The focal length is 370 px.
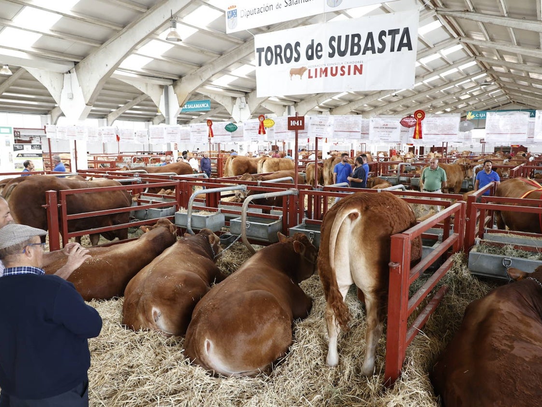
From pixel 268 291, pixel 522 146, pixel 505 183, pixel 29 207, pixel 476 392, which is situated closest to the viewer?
pixel 476 392

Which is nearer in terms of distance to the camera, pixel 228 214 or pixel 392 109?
pixel 228 214

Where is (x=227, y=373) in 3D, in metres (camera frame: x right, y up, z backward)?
(-0.34, -1.33, -2.92)

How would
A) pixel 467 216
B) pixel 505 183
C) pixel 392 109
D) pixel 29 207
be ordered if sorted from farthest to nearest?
1. pixel 392 109
2. pixel 505 183
3. pixel 29 207
4. pixel 467 216

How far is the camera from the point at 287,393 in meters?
2.78

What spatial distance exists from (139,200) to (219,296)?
498 centimetres

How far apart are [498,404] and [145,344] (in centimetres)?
266

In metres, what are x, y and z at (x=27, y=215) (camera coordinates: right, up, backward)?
(-3.59, -0.17, -5.46)

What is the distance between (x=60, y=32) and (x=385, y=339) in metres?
14.1

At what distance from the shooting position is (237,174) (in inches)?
518

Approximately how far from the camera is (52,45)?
13.3 meters

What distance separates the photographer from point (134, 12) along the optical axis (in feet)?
39.9

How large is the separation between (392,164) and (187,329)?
17.9 m

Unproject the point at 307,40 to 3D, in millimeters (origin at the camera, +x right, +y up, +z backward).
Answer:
(431, 1943, -4470)

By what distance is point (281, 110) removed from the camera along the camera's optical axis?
2754 centimetres

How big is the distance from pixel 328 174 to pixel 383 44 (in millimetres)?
9116

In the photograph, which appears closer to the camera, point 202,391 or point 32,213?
point 202,391

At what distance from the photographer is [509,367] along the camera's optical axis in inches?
89.3

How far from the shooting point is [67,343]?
194 centimetres

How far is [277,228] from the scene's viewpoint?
5.06 meters

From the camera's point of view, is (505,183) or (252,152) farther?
(252,152)

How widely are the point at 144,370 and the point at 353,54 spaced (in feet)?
12.4

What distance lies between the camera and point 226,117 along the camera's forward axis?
40.5 metres
